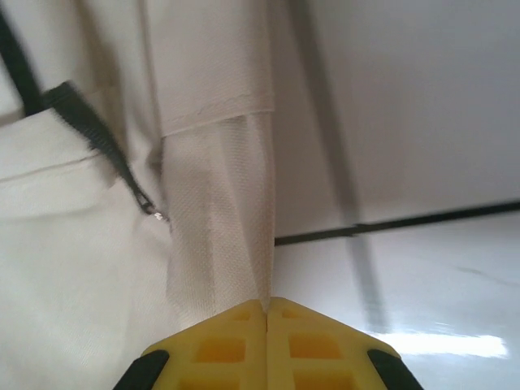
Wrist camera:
Query: To put the black zipper at pixel column 62, row 97 where the dark strip at pixel column 512, row 206 is, should it go right or left in the photo?
Result: right
Query: Which direction on screen, down or up, brings the black zipper at pixel column 62, row 97 to the dark strip at pixel column 512, row 206?
Result: down
